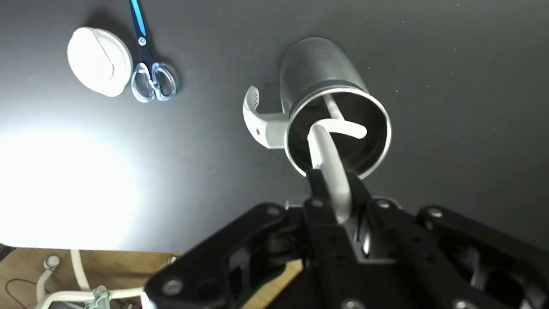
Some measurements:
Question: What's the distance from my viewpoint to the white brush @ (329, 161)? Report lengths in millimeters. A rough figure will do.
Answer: 164 mm

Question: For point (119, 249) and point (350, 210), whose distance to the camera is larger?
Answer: point (119, 249)

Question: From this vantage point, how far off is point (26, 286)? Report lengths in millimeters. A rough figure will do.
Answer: 1833 mm

